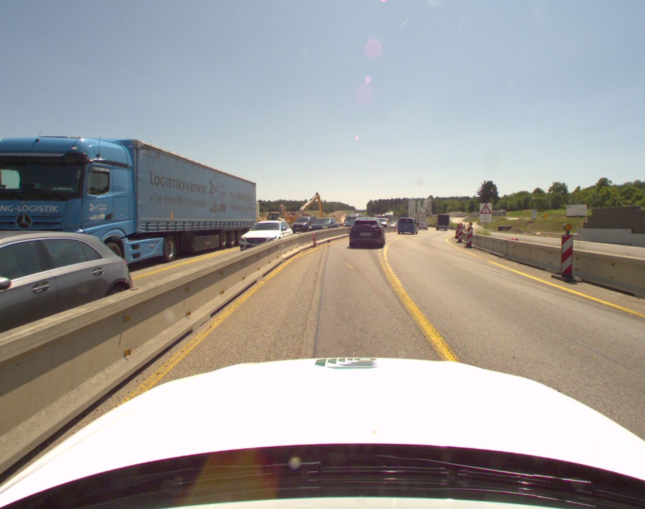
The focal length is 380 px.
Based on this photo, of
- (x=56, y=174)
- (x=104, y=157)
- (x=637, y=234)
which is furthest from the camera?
(x=637, y=234)

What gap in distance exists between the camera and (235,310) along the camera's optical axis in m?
6.48

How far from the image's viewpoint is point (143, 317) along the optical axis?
4.25 metres

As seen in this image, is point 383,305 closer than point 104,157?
Yes

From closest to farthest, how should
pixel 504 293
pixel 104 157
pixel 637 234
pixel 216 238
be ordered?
pixel 504 293, pixel 104 157, pixel 216 238, pixel 637 234

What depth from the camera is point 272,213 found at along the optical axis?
2414 inches

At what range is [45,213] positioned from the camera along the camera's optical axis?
30.9ft

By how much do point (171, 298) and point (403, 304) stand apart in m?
3.74

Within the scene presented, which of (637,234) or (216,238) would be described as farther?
(637,234)

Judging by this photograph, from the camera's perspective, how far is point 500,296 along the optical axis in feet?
24.2

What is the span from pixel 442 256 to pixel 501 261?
2340 mm

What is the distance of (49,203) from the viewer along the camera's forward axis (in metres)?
9.40

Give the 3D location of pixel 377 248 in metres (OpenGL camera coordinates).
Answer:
(2.84, 0.32, -19.22)

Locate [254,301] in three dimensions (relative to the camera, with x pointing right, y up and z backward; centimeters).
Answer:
(-123, -83, -705)

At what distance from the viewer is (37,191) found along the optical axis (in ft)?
30.7

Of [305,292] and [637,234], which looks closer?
[305,292]

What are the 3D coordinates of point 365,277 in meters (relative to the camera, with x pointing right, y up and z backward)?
(1.13, -0.57, -9.75)

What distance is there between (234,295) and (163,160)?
8188mm

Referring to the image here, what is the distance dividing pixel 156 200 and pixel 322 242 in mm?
11876

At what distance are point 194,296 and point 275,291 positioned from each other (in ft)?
8.35

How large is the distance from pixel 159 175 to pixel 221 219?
5904 mm

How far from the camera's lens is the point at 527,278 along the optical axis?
32.6 feet

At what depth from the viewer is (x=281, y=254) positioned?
13703mm
